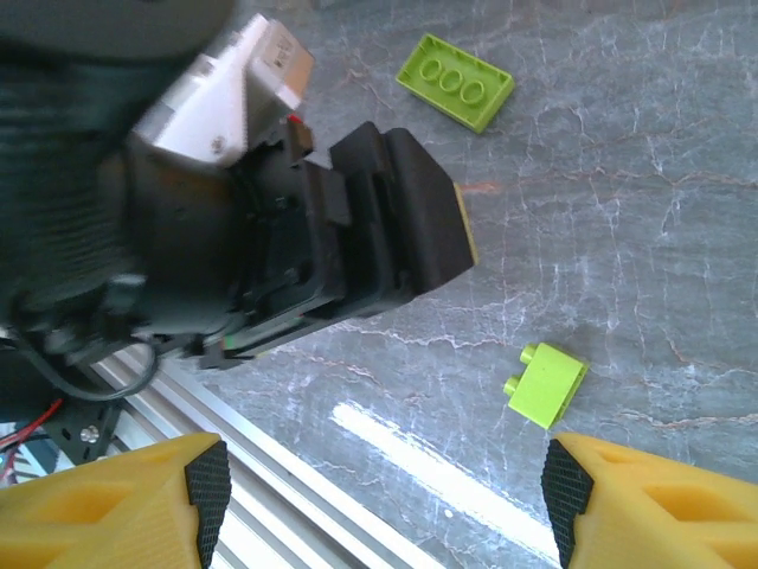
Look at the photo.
How deep is the small green lego @ 540,394 relative to the fingertips, in the gripper's pointing direction (cm)?
8.4 cm

In this picture, the small green lego @ 540,394 is left of the gripper or right?
right

